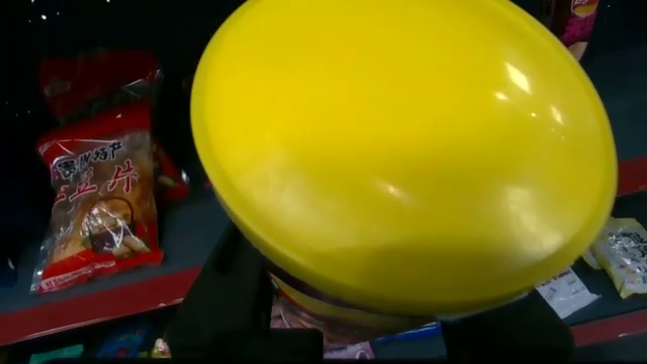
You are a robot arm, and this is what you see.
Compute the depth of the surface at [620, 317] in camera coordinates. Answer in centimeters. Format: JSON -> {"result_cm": 64.3}
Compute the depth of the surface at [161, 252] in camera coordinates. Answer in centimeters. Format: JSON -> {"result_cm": 42.7}
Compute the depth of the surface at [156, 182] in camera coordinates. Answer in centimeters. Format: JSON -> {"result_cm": 54.0}
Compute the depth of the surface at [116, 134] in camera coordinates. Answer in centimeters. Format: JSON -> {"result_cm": 49.5}
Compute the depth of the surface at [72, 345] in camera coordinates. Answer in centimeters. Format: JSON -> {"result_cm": 83.3}
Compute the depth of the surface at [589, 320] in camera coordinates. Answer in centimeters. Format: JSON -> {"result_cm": 64.2}
